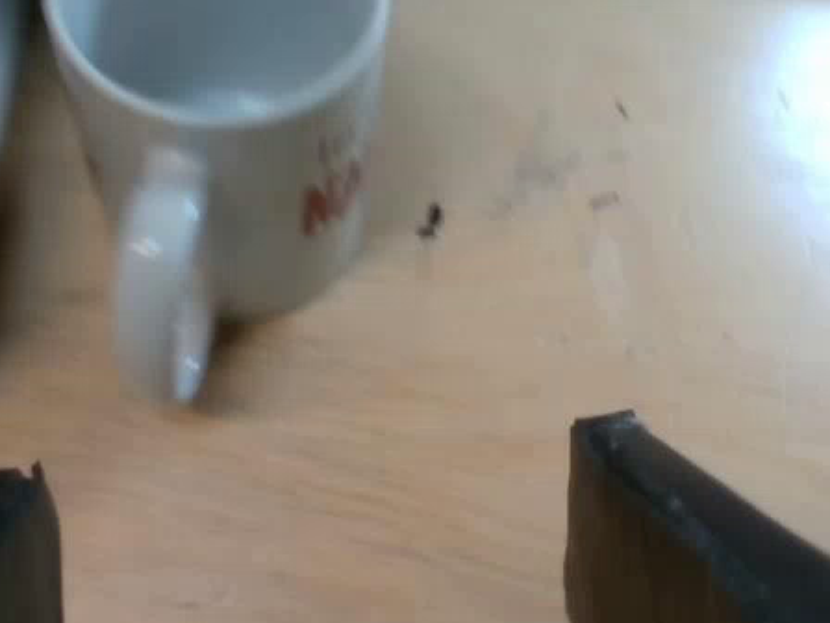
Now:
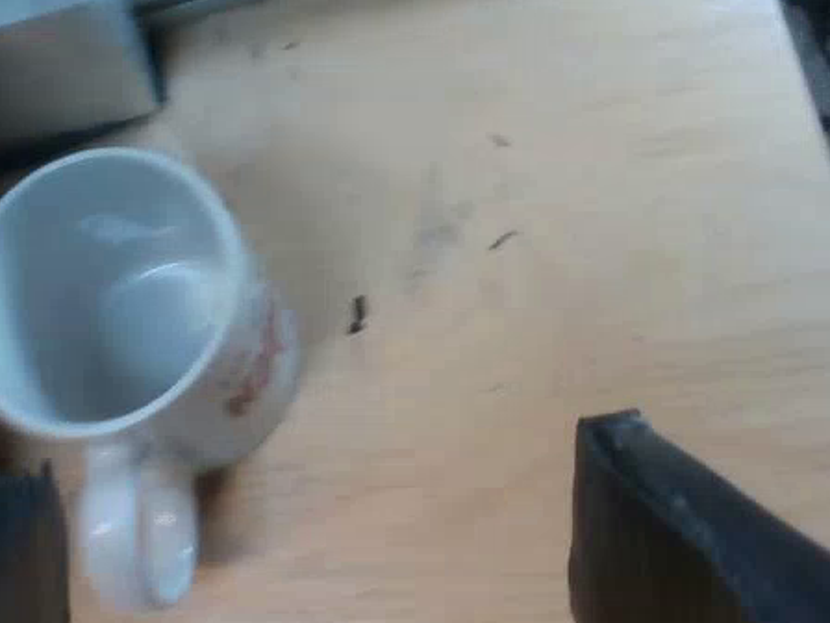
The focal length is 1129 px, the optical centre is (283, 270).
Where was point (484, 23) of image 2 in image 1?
[630, 3]
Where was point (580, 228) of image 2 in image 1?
[687, 213]
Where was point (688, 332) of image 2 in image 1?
[779, 343]
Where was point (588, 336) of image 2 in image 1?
[673, 315]
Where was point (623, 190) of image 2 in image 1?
[738, 192]
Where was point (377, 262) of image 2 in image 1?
[464, 177]
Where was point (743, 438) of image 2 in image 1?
[819, 463]
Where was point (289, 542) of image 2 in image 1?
[290, 418]
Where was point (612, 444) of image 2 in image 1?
on the gripper
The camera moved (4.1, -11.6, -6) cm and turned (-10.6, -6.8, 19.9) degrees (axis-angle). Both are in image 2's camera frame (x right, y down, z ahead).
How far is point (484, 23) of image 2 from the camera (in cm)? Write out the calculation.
Match in image 1: (630, 3)
Lens distortion: small
Corrected for the turn = (630, 3) rotated by (10.6, 6.8, -19.9) degrees = (647, -386)
Shift in y = -386 - 23 = -409 px
Pixels from centre = -386 - 270 = -656 px
Depth = (focal length × move down - pixels from centre × move ahead) / shift = (1129 × (-11.6) - (-656) × (-6)) / (-409) = (-13096.4 - 3936) / (-409) = -17032.4 / (-409) = 41.6 cm
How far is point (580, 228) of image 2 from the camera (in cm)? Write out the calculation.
Match in image 1: (687, 213)
Lens distortion: small
Corrected for the turn = (687, 213) rotated by (10.6, 6.8, -19.9) degrees = (776, -179)
Shift in y = -179 - 228 = -407 px
Pixels from centre = -179 - 270 = -449 px
Depth = (focal length × move down - pixels from centre × move ahead) / shift = (1129 × (-11.6) - (-449) × (-6)) / (-407) = (-13096.4 - 2694) / (-407) = -15790.4 / (-407) = 38.8 cm
